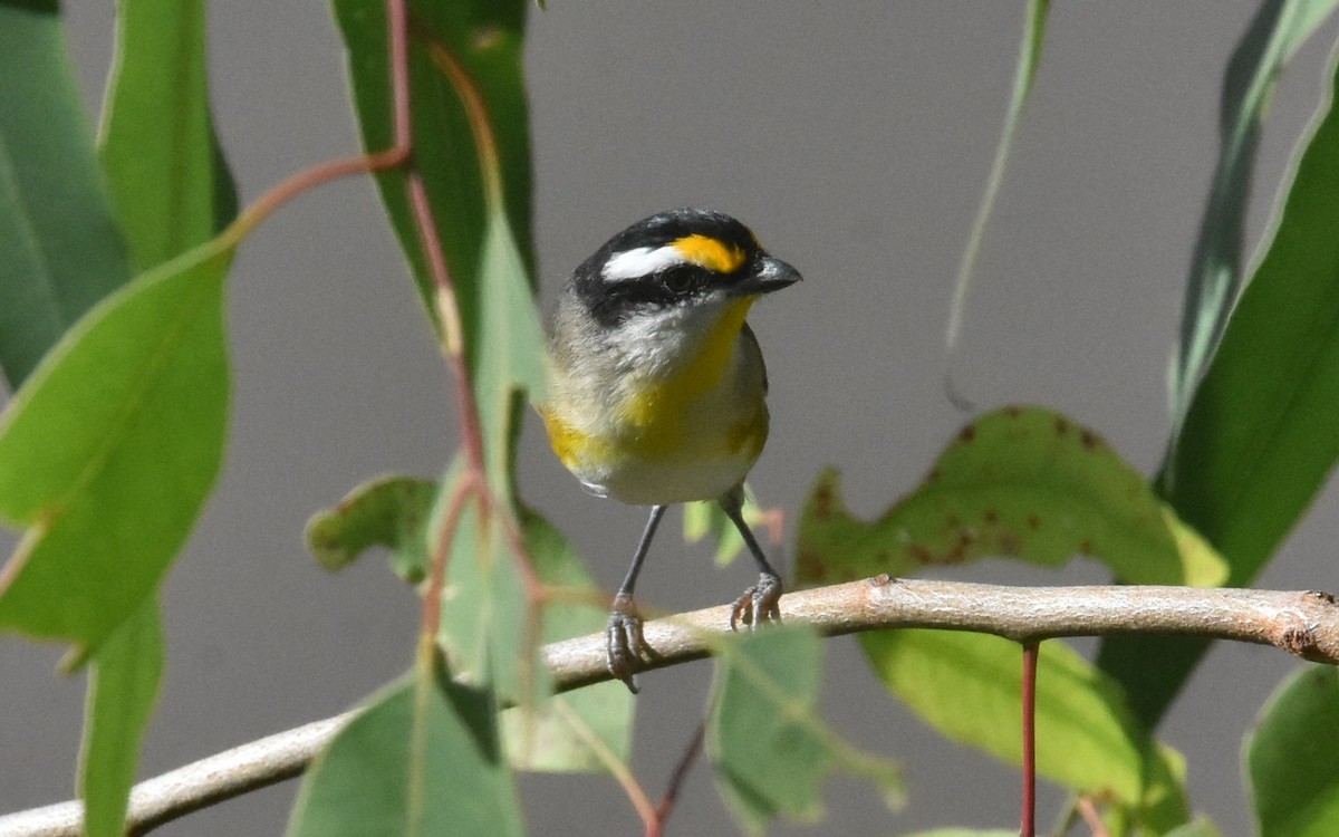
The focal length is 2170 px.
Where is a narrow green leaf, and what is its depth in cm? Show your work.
Pixel: (1010, 511)
Edges: (801, 516), (1166, 508)
Apparent size = sqrt((1166 - 801)**2 + (516 - 508)**2) = 365 px
Real size ~ 6.2 cm
Distance = focal length * real size / apparent size = 2170 * 6.2 / 365 = 36.9 cm
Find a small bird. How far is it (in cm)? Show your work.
Pixel: (664, 386)
Edges: (636, 688), (668, 213)
Apparent size = sqrt((668 - 636)**2 + (688 - 213)**2) = 476 px
Real size ~ 9.2 cm
Distance = focal length * real size / apparent size = 2170 * 9.2 / 476 = 41.9 cm
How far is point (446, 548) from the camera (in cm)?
26.0
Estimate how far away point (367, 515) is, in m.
0.376
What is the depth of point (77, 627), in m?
0.269
